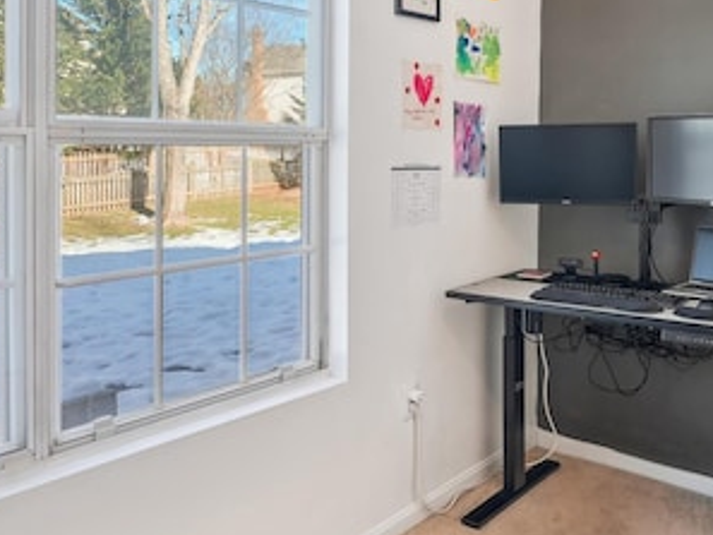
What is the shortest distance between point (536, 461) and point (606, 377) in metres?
0.50

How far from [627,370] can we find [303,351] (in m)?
1.54

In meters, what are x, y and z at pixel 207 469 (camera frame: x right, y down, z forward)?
(-0.41, 0.55, 2.17)

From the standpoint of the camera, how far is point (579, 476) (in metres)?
3.29

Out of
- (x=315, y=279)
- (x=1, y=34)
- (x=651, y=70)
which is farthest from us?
(x=651, y=70)

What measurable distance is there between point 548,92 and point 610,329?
112 centimetres

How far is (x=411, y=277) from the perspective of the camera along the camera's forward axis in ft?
9.22

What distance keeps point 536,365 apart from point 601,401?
33 cm

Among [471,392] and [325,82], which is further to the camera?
[471,392]

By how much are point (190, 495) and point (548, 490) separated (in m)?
1.64

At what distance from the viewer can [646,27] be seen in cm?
302

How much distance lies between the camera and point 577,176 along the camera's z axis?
9.59 ft

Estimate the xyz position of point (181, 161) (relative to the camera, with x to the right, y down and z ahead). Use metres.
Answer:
(-0.50, -0.31, 2.12)

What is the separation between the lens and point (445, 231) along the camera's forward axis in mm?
2946

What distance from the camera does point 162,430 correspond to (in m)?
2.12

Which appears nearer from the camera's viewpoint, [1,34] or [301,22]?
[1,34]

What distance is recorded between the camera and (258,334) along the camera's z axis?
240 cm

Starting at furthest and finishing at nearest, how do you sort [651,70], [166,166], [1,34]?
[651,70], [166,166], [1,34]

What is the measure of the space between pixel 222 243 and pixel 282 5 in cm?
78

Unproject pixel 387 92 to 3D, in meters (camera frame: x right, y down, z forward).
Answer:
(0.11, -0.63, 2.61)

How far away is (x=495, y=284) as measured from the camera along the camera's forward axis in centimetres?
304

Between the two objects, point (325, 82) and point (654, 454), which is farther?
point (654, 454)

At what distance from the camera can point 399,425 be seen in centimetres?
282
